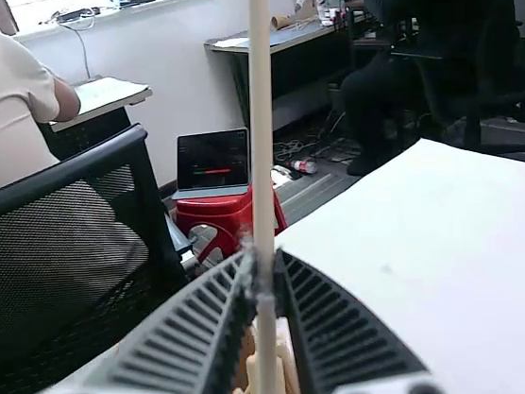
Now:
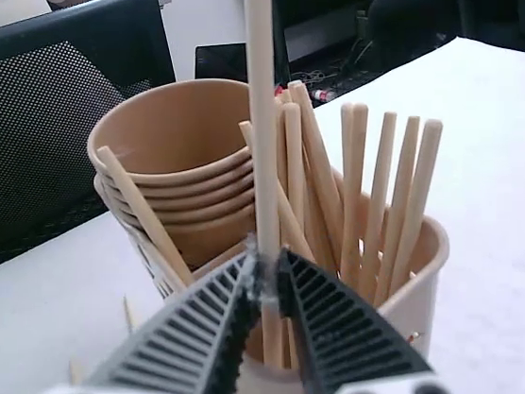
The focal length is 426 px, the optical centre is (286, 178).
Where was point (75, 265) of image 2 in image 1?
out of view
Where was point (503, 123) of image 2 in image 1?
[471, 232]
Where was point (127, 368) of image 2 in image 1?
on the gripper
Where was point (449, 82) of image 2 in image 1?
[419, 188]
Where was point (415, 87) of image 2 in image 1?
[389, 194]
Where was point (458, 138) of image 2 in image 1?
[432, 249]
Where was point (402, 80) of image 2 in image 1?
[377, 186]
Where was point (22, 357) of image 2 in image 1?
out of view
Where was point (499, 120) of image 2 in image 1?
[467, 229]
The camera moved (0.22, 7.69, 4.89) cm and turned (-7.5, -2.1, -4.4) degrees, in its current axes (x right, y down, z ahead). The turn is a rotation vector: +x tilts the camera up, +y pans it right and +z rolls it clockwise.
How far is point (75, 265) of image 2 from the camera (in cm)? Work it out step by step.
Match in image 1: out of view, so can't triangulate
Depth ≈ 41.6 cm
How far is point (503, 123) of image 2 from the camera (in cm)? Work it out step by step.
Match in image 1: (471, 232)
Lens distortion: small
Without the rotation = (471, 232) rotated by (7.5, 2.1, 4.4) degrees = (485, 191)
Shift in y = 191 − 123 = 68 px
Pixels from centre = 191 − 178 = 13 px
Depth = (focal length × move down − pixels from centre × move ahead) ÷ shift = (426 × 7.69 − 13 × 4.89) ÷ 68 = (3275.94 − 63.57) ÷ 68 = 3212.37 ÷ 68 = 47.2 cm
